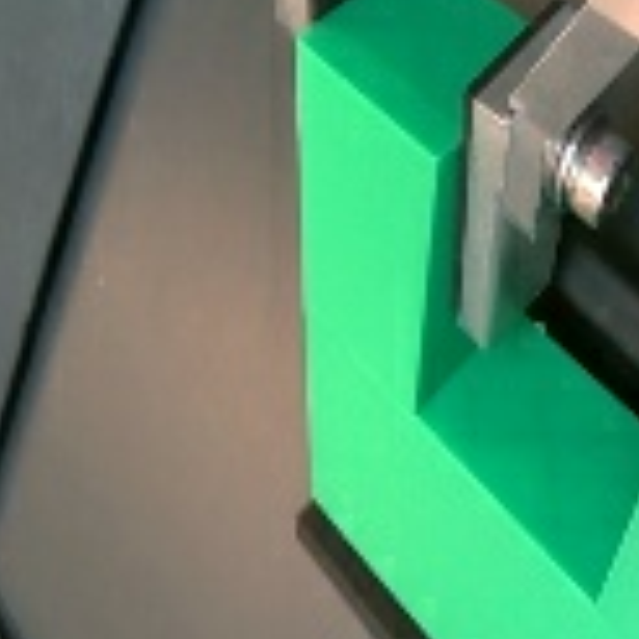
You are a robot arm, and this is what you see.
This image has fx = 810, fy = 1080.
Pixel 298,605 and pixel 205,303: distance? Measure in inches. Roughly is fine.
3
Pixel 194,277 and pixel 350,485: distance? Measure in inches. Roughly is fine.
5
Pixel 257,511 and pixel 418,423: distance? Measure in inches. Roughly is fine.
5
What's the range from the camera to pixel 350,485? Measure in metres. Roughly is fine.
0.18
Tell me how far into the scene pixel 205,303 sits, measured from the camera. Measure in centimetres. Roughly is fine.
28
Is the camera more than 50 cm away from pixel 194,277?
No
